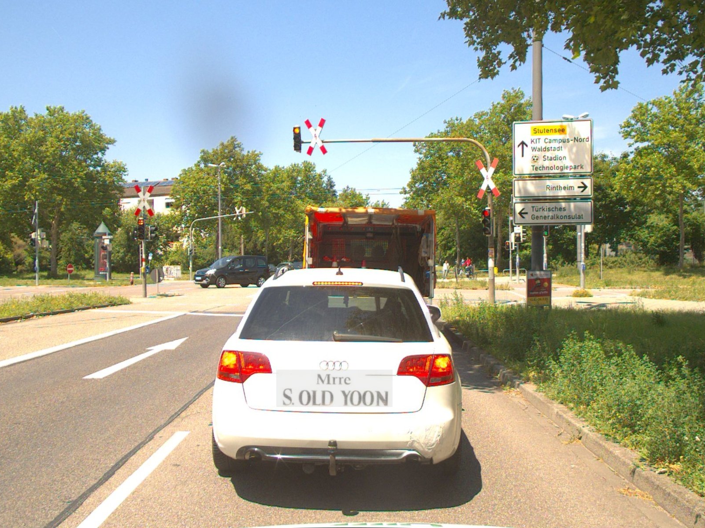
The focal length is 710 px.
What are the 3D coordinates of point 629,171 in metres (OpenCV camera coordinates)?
(20.44, -6.49, 52.60)

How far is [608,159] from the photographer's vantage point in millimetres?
66630

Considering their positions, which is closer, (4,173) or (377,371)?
(377,371)

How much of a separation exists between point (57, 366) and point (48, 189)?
6038 centimetres

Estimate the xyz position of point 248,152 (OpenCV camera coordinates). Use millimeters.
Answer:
(-11142, -11393, 75888)

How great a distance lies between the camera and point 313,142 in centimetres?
2565

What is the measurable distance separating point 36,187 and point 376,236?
58747mm

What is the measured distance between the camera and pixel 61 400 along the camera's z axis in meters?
7.77

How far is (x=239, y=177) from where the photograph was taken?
3005 inches

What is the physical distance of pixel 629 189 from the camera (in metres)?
55.2

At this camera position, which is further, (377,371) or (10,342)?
(10,342)

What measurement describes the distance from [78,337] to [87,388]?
625 centimetres

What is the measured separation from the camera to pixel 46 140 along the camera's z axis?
212 ft

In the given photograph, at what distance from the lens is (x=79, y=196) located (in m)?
66.6

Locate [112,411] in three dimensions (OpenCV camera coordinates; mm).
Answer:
(-2408, 1409, 7141)

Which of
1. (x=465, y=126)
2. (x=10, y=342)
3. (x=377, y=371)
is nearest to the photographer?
(x=377, y=371)

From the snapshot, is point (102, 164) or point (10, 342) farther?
point (102, 164)

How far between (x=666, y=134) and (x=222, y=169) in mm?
44892

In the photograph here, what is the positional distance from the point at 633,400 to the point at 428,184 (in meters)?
64.0

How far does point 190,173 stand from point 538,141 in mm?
63891

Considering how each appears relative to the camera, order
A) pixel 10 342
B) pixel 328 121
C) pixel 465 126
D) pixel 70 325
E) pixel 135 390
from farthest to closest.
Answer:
pixel 465 126
pixel 328 121
pixel 70 325
pixel 10 342
pixel 135 390

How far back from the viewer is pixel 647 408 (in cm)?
540

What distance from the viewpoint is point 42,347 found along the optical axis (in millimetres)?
12433
